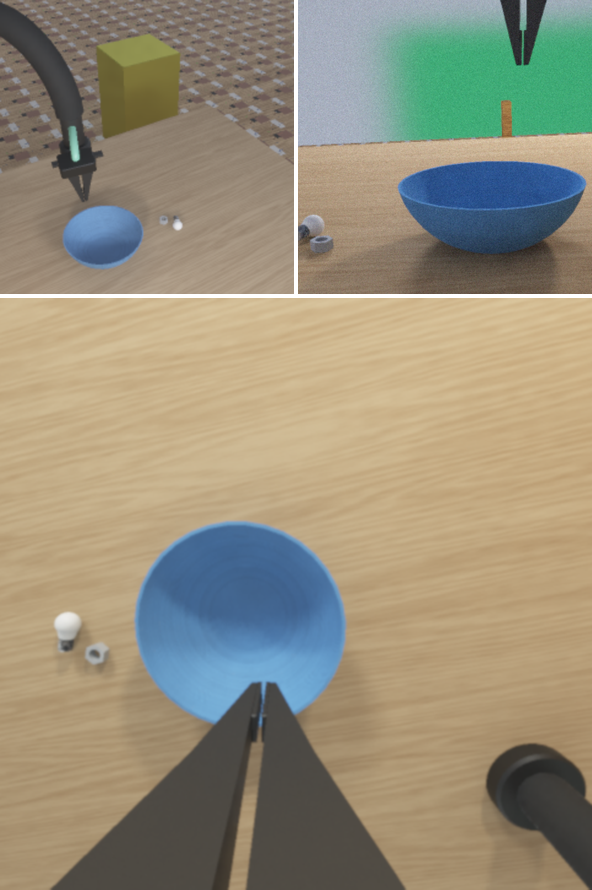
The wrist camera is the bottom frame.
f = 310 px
Depth estimate for the bowl at <238, 618>, please. [cm]
Answer: about 31.6 cm
Give me the range from the camera to the nut at <92, 656>. [cm]
Answer: about 32.1 cm
In three-dimensional space, how far apart are the bulb at <66, 630> and the bowl at <238, 618> in cm?
Answer: about 17.3 cm
please estimate depth for the bulb at <66, 630>
[cm]
Answer: about 30.0 cm
Tell me if the surface at <469, 817> is beyond 20 cm from the camera. (yes/no)
Answer: yes
Guess how far the surface at <397, 566> is from the lens. [cm]
Answer: about 31.3 cm
Tell me the distance from the viewpoint to the surface at <532, 457>. [cm]
Answer: about 29.8 cm
